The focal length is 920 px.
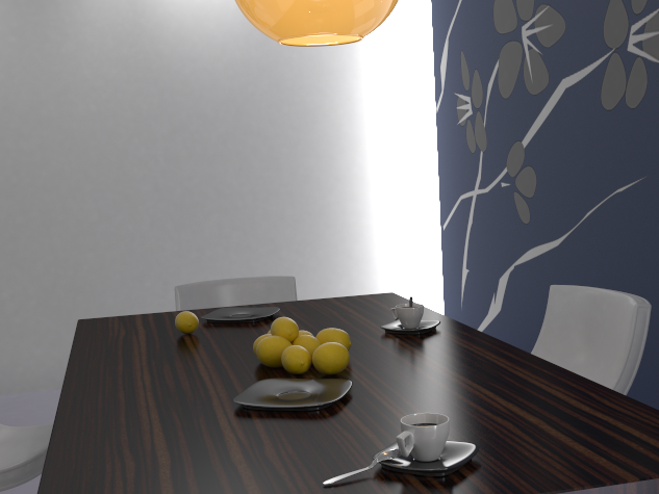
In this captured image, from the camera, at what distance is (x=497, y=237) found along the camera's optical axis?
4.86 metres

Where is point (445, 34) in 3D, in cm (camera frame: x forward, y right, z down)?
(538, 68, -125)

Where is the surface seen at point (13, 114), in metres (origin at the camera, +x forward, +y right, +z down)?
(5.37, -1.83, -0.77)

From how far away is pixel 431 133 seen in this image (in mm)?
5957

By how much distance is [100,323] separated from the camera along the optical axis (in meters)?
3.07

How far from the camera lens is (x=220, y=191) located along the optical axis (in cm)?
568

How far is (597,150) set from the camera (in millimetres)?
3778

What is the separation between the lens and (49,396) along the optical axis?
539 cm

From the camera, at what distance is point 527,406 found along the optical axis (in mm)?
1827

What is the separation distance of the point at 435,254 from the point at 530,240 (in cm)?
160

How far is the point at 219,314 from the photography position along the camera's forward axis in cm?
306

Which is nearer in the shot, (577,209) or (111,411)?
(111,411)

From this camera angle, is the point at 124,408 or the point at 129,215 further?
the point at 129,215

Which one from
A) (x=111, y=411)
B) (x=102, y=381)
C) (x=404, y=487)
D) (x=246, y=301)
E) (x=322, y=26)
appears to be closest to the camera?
(x=404, y=487)

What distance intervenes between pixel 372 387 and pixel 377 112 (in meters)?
4.01

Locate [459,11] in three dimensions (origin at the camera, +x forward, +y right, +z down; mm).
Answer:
(5137, 732, -1324)

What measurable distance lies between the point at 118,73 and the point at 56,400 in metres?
1.93

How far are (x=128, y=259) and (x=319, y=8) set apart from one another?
4095mm

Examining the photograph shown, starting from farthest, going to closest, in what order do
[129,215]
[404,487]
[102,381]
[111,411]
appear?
1. [129,215]
2. [102,381]
3. [111,411]
4. [404,487]

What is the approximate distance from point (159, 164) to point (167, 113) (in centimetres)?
31

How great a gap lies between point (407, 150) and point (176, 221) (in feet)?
5.04

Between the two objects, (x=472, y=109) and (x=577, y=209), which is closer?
(x=577, y=209)

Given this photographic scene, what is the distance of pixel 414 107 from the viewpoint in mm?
5919
